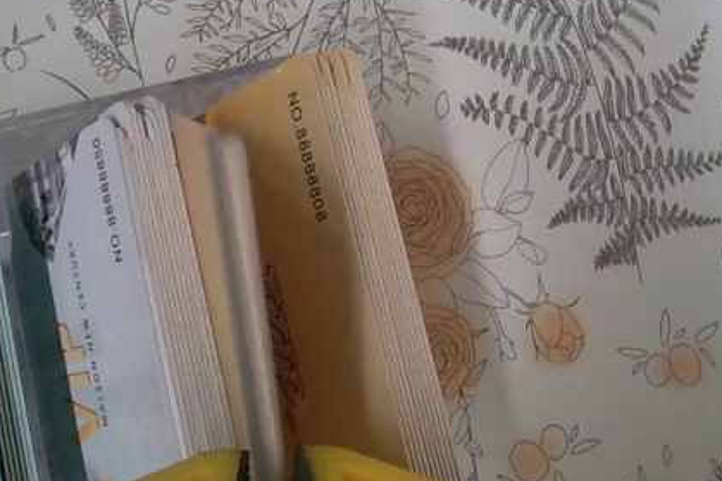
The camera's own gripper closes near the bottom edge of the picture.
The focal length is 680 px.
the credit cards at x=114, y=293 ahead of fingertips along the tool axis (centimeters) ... 4.3
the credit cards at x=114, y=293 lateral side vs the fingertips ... left
